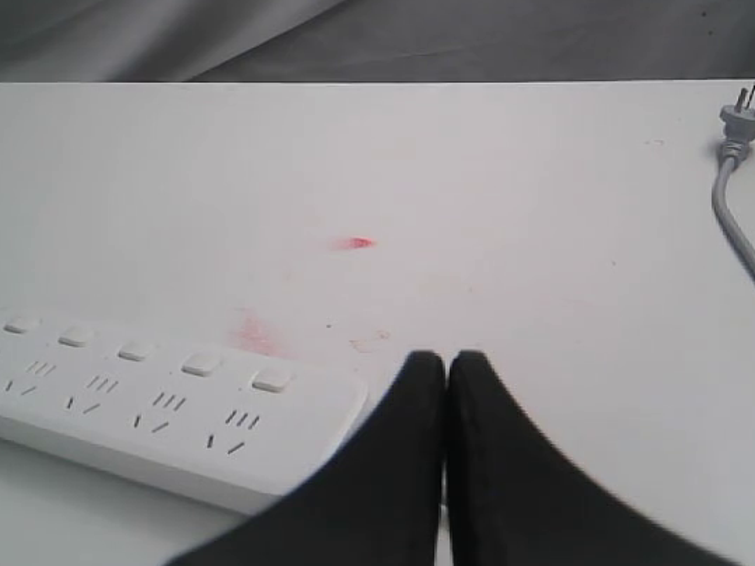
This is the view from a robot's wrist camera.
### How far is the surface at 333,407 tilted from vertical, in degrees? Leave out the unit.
89

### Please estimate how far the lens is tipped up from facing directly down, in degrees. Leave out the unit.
53

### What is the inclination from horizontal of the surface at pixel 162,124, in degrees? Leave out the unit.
0

